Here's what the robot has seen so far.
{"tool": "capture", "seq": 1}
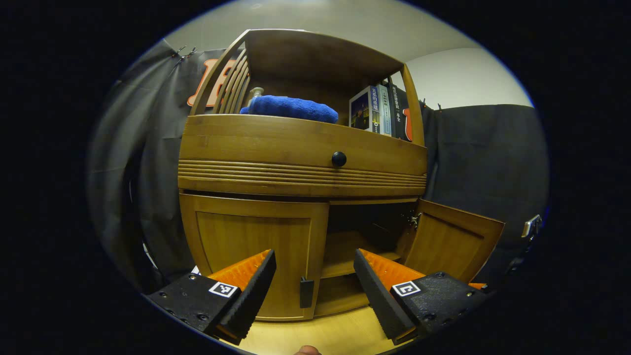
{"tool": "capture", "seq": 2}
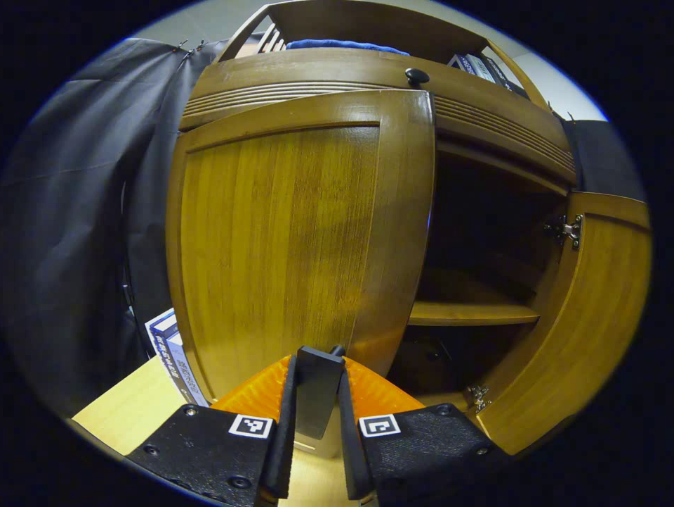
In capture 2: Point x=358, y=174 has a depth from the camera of 13 cm.
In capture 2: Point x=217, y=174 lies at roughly 17 cm from the camera.
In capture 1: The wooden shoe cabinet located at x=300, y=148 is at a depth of 25 cm.
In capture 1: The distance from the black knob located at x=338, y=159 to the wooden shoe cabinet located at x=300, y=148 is 6 cm.
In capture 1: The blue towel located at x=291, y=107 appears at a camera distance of 26 cm.
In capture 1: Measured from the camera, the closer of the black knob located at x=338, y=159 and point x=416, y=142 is the black knob located at x=338, y=159.
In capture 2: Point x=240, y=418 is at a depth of 6 cm.
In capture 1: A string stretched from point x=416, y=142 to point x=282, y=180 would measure 35 cm.
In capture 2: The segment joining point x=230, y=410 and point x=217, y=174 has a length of 20 cm.
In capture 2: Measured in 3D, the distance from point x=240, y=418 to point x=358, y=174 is 16 cm.
